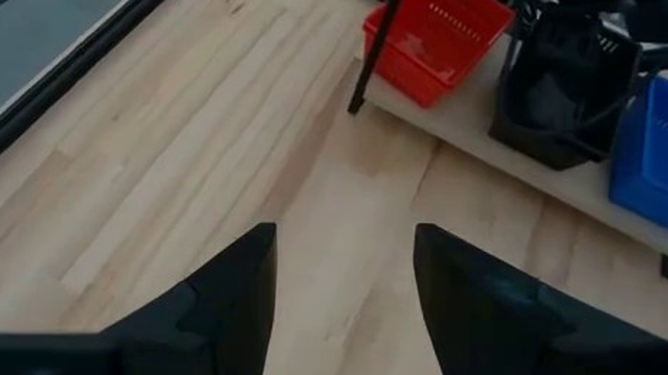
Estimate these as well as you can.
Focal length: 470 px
Does the camera see pixel (413, 29) at a greater distance than pixel (552, 129)?
yes
What's the z-distance of the shelf at (470, 136) from the camera in cm? Round it. Say it as you would aloud.
fifty-two centimetres
Let me check the distance from pixel (357, 180) to the shelf at (470, 136). (Unit: cm) Round it. Say it as you would aloud.
thirteen centimetres
How far does pixel (547, 96) lie from the point of view of this shot in cm? Round it. Say it as you would aloud.
forty-nine centimetres
Pixel (626, 303) is how far from the camera in cm? Round it. Say it as you would aloud.
fifty-two centimetres
